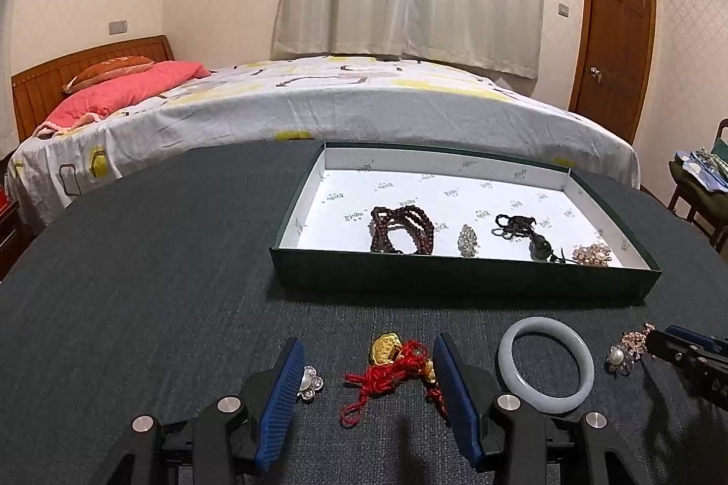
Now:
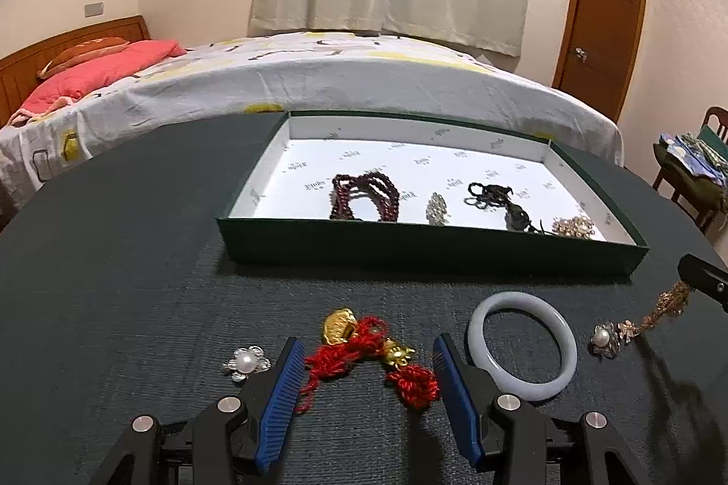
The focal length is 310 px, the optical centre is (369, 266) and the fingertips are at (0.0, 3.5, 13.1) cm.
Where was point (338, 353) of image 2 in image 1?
[386, 372]
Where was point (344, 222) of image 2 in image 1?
[386, 255]
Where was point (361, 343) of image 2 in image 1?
[407, 363]
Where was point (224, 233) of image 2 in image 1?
[275, 262]
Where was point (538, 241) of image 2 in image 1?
[560, 269]
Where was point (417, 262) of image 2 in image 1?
[452, 291]
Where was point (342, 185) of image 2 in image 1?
[381, 218]
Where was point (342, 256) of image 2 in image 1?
[385, 285]
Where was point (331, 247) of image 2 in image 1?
[374, 277]
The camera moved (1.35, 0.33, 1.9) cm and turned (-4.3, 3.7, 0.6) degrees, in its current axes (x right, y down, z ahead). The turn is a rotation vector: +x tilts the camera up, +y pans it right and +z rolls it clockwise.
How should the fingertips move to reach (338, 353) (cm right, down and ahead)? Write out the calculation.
Match in image 1: (386, 372)
Lens distortion: small
Corrected for the turn = (386, 372) rotated by (4.3, -3.7, -0.6) degrees = (367, 346)
Disparity in x = 367 - 338 = 29 px
Pixels from centre = 367 - 369 = -2 px
Depth = (focal length * move right - pixels from centre * move ahead) / disparity = (310 * 1.35 - (-2) * 1.9) / 29 = (418.5 - (-3.8)) / 29 = 422.3 / 29 = 14.6 cm
Right of the camera = (x - centre x) * depth / focal length = (338 - 369) * 14.6 / 310 = -1.5 cm
Down from the camera = (y - centre y) * depth / focal length = (353 - 266) * 14.6 / 310 = 4.1 cm
Offset = (right, down, depth) - fingertips = (-1.5, 4.1, 14.6) - (0.0, 3.5, 13.1) = (-1.5, 0.6, 1.5) cm
Between the fingers? maybe
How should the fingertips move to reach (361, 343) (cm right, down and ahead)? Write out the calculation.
Match in image 1: (407, 363)
Lens distortion: too large to triangulate
Depth ≈ 14.2 cm
Right of the camera = (x - centre x) * depth / focal length = (361 - 369) * 14.2 / 310 = -0.4 cm
Down from the camera = (y - centre y) * depth / focal length = (343 - 266) * 14.2 / 310 = 3.5 cm
Offset = (right, down, depth) - fingertips = (-0.4, 3.5, 14.2) - (0.0, 3.5, 13.1) = (-0.4, 0.0, 1.1) cm
Between the fingers? maybe
